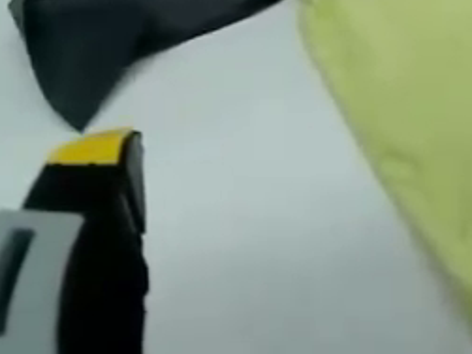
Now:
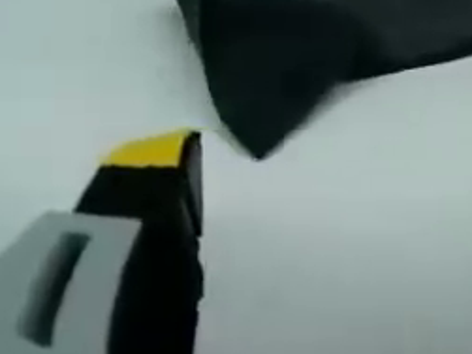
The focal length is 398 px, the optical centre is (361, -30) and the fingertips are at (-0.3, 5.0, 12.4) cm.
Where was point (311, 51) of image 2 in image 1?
[105, 41]
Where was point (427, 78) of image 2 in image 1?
[207, 43]
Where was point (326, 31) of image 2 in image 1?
[117, 22]
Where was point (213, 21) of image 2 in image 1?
[35, 36]
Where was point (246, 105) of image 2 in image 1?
[66, 95]
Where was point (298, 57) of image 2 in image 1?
[98, 48]
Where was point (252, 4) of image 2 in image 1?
[63, 14]
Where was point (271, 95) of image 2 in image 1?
[81, 83]
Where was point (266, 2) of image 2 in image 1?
[73, 10]
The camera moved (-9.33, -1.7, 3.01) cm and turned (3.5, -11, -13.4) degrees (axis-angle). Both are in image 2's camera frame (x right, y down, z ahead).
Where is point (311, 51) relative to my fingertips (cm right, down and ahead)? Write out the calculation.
Same point in image 1: (105, 41)
Lens distortion: too large to triangulate
Depth ~ 19.4 cm
Right of the camera ~ -2.5 cm
Down from the camera ~ 4.1 cm
Offset = (right, down, depth) - fingertips = (-2.5, 4.1, 19.4) - (-0.3, 5.0, 12.4) = (-2.2, -0.9, 7.0) cm
Would the fingertips close on that exact spot? no
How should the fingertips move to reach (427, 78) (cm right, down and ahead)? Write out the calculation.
Same point in image 1: (207, 43)
Lens distortion: too large to triangulate
Depth ~ 20.6 cm
Right of the camera ~ 3.6 cm
Down from the camera ~ 5.8 cm
Offset = (right, down, depth) - fingertips = (3.6, 5.8, 20.6) - (-0.3, 5.0, 12.4) = (3.9, 0.8, 8.2) cm
Would the fingertips close on that exact spot? no
